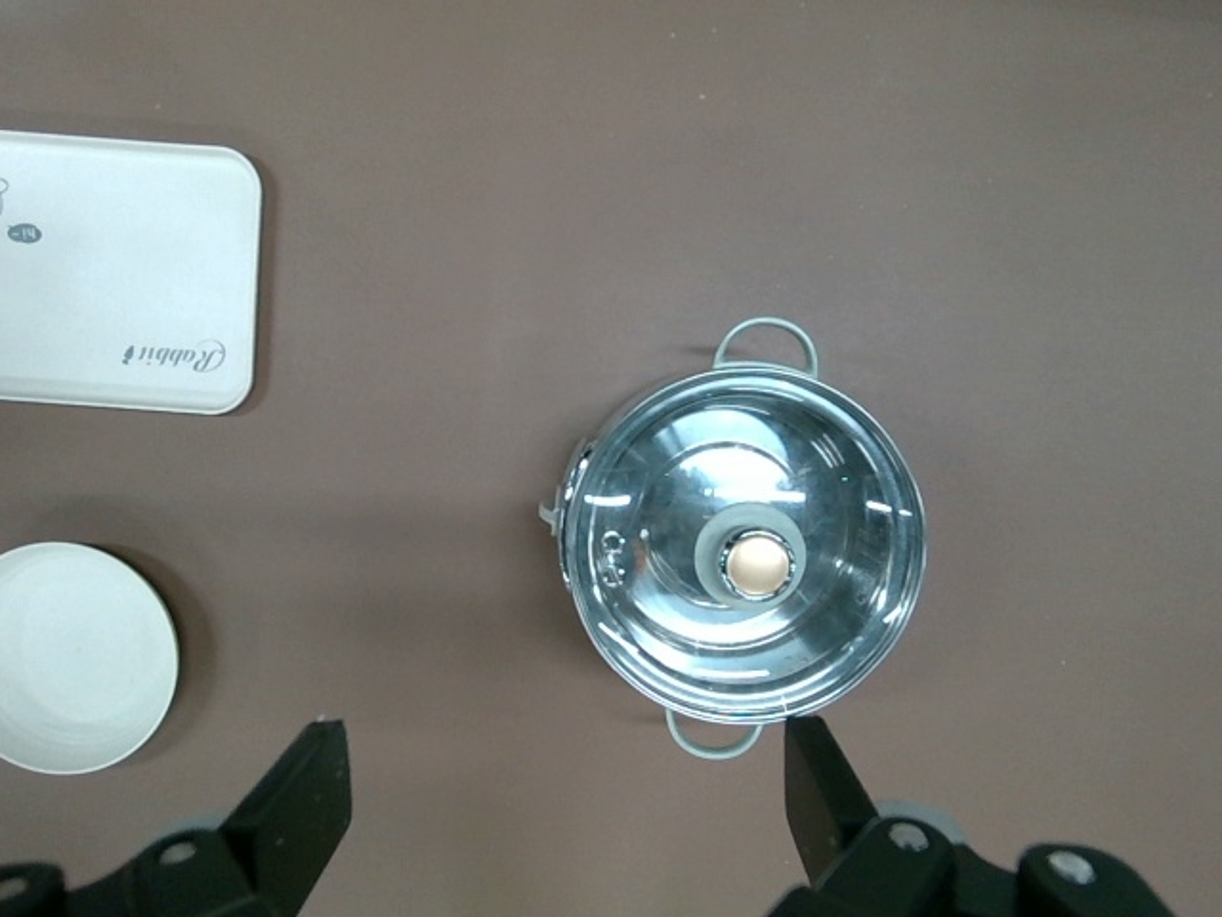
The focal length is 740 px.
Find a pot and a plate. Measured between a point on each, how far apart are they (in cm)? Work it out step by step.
Pot: at (736, 520), depth ≈ 45.8 cm
Plate: at (86, 631), depth ≈ 63.5 cm
Offset across the image ≈ 54.5 cm
Depth offset = 63.5 − 45.8 = 17.7 cm
Total distance = √(offset across the image² + depth offset²) = √(54.5² + 17.7²) = 57.3 cm
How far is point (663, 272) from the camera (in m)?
0.614
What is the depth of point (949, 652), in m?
0.632
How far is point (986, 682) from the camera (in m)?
0.633
